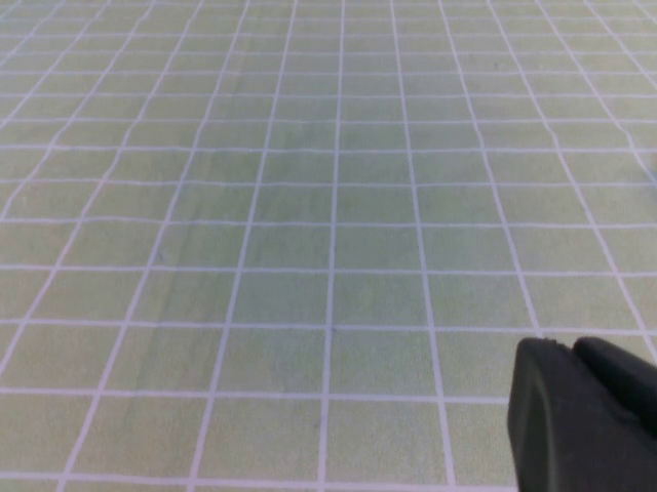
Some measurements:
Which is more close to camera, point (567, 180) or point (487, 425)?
Point (487, 425)
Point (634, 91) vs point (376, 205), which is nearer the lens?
Point (376, 205)
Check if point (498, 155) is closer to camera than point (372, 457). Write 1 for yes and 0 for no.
0
